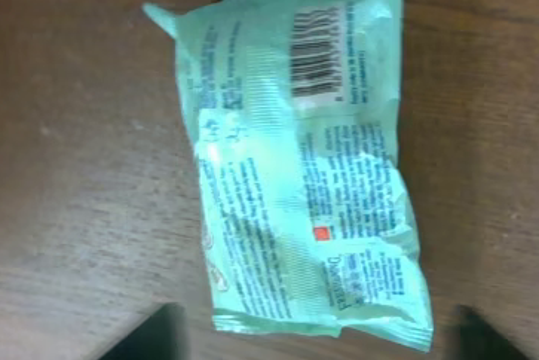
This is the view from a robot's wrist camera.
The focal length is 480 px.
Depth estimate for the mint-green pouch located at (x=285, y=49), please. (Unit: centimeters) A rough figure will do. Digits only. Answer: 12
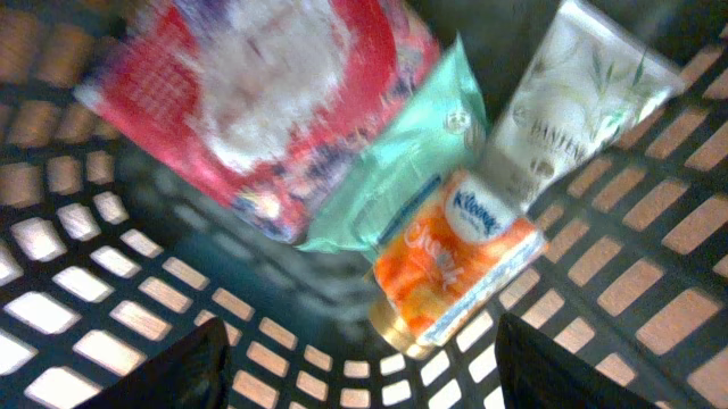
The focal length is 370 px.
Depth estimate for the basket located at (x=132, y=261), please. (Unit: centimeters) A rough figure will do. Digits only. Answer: 21
